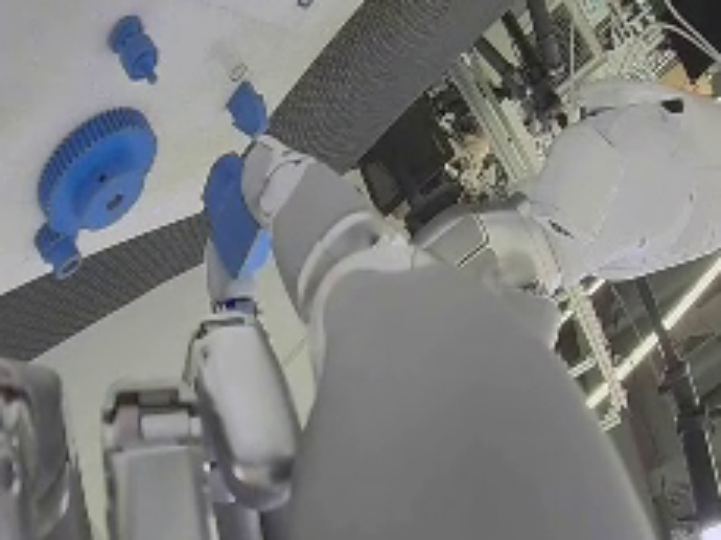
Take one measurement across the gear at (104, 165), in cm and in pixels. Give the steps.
Physical size ≈ 6.2 cm
Endpoints: (47, 223), (147, 123)
Size in the image = sqrt((147 - 47)^2 + (223 - 123)^2) = 141 px
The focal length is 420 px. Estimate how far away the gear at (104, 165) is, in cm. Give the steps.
Distance = focal length * physical size / size in the image = 420 * 6.2 / 141 = 18.5 cm
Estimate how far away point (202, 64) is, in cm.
19.6
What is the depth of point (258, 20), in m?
0.191
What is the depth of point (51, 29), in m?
0.110
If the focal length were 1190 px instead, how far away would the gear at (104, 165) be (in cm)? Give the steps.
Distance = focal length * physical size / size in the image = 1190 * 6.2 / 141 = 52.3 cm
